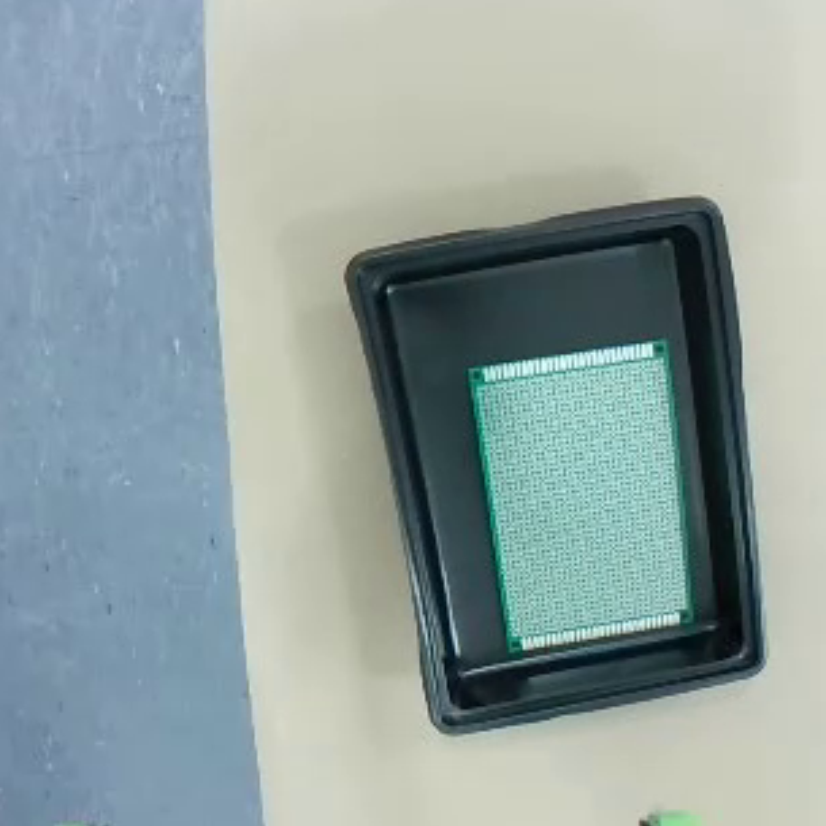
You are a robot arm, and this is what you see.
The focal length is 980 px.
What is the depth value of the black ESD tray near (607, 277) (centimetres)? Looks like 35.9 centimetres.
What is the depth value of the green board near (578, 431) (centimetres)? Looks like 37.9 centimetres.
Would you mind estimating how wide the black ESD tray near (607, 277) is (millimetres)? It's about 133 millimetres across.
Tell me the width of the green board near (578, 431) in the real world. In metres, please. Looks like 0.079 metres.
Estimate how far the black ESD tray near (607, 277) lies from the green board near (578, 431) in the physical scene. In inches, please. Somewhere around 2.4 inches.
